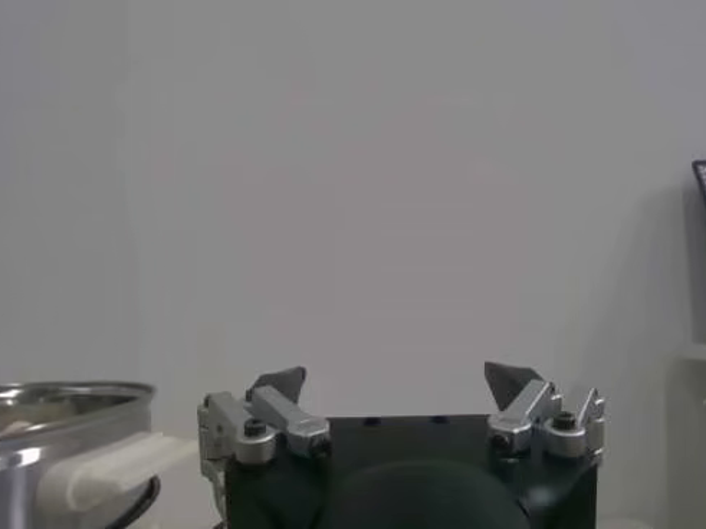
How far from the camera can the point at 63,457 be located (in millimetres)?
253

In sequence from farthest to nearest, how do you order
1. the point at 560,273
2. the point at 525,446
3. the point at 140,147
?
1. the point at 140,147
2. the point at 560,273
3. the point at 525,446

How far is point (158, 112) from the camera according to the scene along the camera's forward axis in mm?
687

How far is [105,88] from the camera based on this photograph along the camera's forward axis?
696mm

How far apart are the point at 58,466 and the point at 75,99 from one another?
0.614 meters

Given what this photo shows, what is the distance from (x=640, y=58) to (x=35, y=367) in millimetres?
922

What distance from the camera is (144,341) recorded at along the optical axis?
65.9 centimetres

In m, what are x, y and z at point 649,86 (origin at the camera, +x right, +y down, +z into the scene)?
(0.398, -0.238, 0.609)

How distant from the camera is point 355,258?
0.629 meters

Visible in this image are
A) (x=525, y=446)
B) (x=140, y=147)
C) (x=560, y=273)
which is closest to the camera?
(x=525, y=446)

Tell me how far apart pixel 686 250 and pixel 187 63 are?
0.723 m

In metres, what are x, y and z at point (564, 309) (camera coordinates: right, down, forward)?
(0.272, 0.058, 0.591)

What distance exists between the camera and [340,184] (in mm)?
641

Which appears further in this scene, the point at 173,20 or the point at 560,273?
the point at 173,20

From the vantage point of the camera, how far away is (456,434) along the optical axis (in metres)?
0.159

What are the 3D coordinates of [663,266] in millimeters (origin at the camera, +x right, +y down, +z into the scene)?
(403, 3, 585)

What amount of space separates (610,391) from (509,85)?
1.380ft

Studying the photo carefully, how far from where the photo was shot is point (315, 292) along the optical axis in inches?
24.85

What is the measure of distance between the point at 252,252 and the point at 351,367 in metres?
0.203

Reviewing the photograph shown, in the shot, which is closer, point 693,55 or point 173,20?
point 693,55

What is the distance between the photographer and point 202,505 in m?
0.638

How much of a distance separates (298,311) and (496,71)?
417 mm
